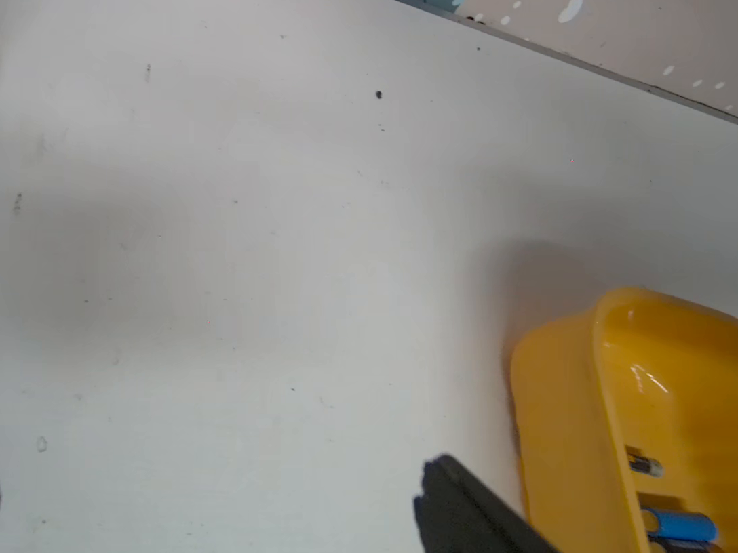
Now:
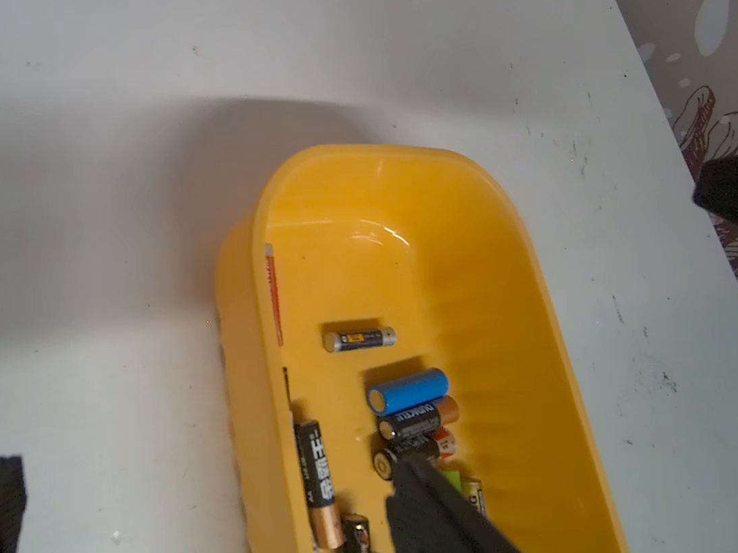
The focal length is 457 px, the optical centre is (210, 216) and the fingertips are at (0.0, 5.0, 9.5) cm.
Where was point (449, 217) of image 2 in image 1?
[718, 380]
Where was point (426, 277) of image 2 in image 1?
[684, 427]
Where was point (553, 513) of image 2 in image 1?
out of view
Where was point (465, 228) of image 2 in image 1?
[736, 394]
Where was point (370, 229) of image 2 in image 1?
[638, 370]
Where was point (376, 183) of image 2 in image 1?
[654, 329]
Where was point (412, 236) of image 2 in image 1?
[672, 386]
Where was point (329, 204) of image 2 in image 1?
[613, 339]
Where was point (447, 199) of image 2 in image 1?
[719, 363]
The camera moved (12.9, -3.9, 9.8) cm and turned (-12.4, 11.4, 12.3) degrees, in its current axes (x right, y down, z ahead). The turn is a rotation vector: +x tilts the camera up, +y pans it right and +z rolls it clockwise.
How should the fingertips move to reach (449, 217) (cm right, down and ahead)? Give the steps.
In image 1: (718, 380)
Lens distortion: small
Corrected for the turn = (718, 380) rotated by (12.4, -11.4, -12.3) degrees = (549, 177)
Shift in x = 549 − 449 = 100 px
Pixels from centre = 549 − 210 = 339 px
Depth = (focal length × move right − pixels from centre × move ahead) ÷ shift = (457 × 12.9 − 339 × 9.8) ÷ 100 = (5895.3 − 3322.2) ÷ 100 = 2573.1 ÷ 100 = 25.7 cm
Right of the camera = (x − centre x) × depth ÷ focal length = (449 − 210) × 25.7 ÷ 457 = 13.4 cm
Down from the camera = (y − centre y) × depth ÷ focal length = (217 − 216) × 25.7 ÷ 457 = 0.1 cm
From the fingertips = (right, down, depth) − fingertips = (13.4, 0.1, 25.7) − (0.0, 5.0, 9.5) = (13.4, -4.9, 16.2) cm
Between the fingers? no
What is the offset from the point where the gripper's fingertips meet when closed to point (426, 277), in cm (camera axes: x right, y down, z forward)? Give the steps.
In image 1: (684, 427)
Lens distortion: small
Corrected for the turn = (684, 427) rotated by (12.4, -11.4, -12.3) degrees = (527, 220)
Shift in x = 527 − 426 = 101 px
Pixels from centre = 527 − 210 = 317 px
Depth = (focal length × move right − pixels from centre × move ahead) ÷ shift = (457 × 12.9 − 317 × 9.8) ÷ 101 = (5895.3 − 3106.6) ÷ 101 = 2788.7 ÷ 101 = 27.6 cm
Right of the camera ≈ 13.1 cm
Down from the camera ≈ 3.5 cm
From the fingertips = (right, down, depth) − fingertips = (13.1, 3.5, 27.6) − (0.0, 5.0, 9.5) = (13.1, -1.5, 18.1) cm
Between the fingers? no
